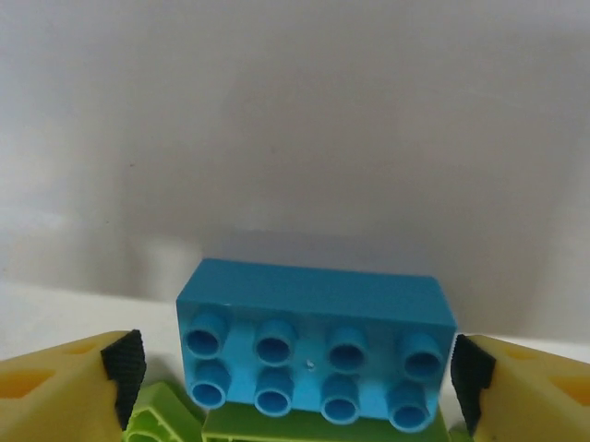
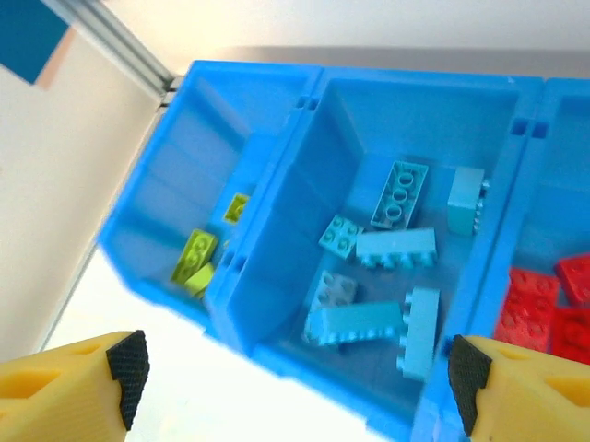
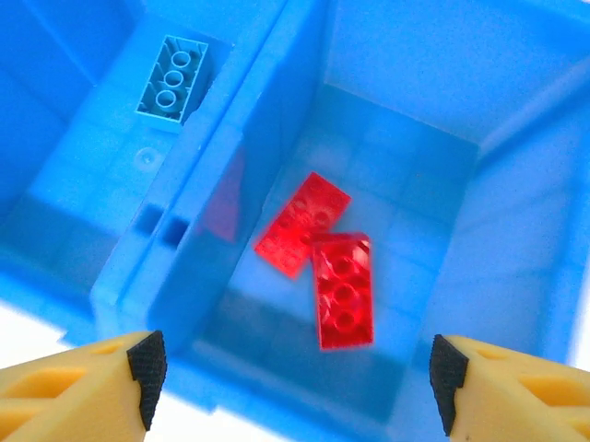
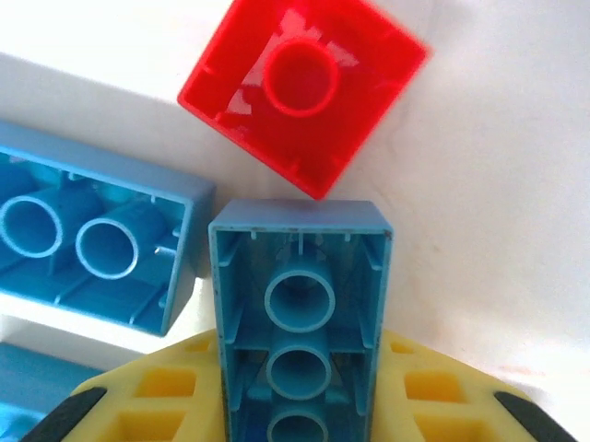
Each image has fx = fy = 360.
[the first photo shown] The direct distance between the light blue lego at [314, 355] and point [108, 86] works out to three inches.
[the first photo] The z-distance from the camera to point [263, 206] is four inches.
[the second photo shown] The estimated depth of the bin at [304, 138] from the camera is eleven inches.
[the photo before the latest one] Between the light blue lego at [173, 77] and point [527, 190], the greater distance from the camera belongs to the light blue lego at [173, 77].
